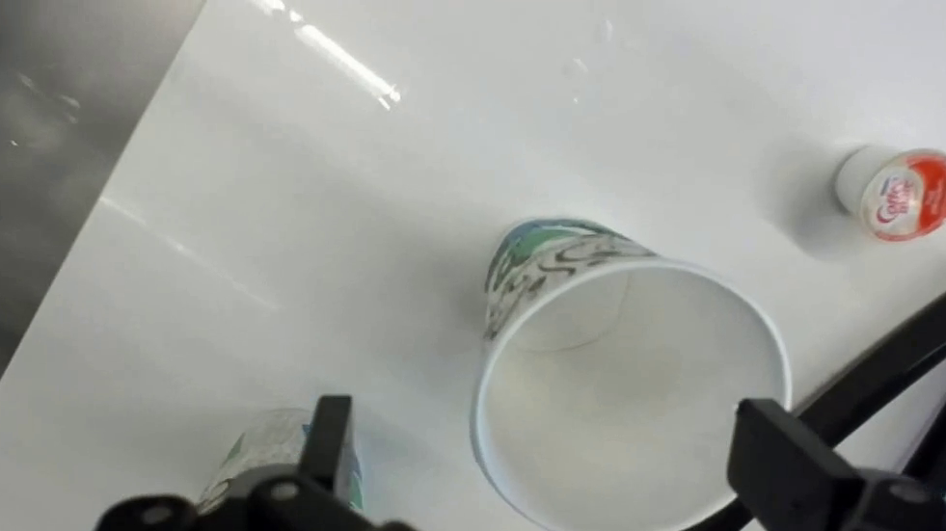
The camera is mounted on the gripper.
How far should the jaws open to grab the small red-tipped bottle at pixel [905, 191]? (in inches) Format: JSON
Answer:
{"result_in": 1.5}
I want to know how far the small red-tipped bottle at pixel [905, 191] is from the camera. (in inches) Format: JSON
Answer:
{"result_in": 10.1}
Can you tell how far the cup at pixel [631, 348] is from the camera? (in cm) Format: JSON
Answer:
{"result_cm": 30.0}
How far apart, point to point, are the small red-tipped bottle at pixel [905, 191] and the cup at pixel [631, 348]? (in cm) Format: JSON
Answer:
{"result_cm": 11.2}
